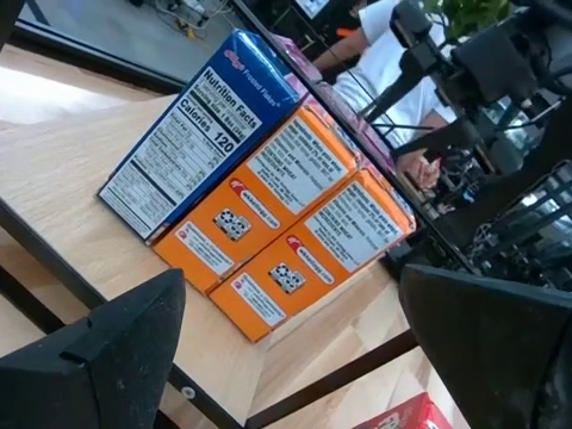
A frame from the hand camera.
1. need width of the blue box near column 237, row 99
Answer in centimetres.
about 4.2 centimeters
2. How much distance lies between the orange box near column 304, row 161 and the blue box near column 237, row 99, point to point? Answer in centimetres.
about 4.1 centimeters
